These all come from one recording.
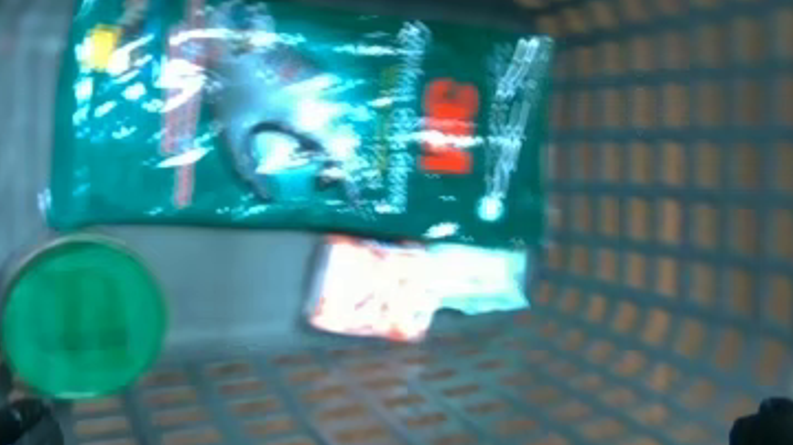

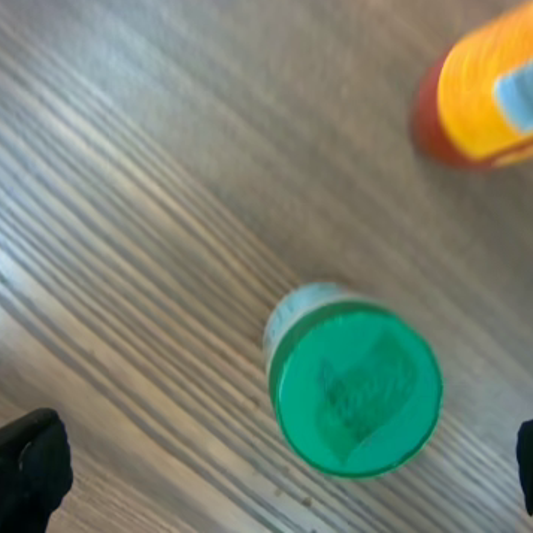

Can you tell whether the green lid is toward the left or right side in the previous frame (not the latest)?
left
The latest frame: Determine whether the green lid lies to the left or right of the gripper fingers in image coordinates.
right
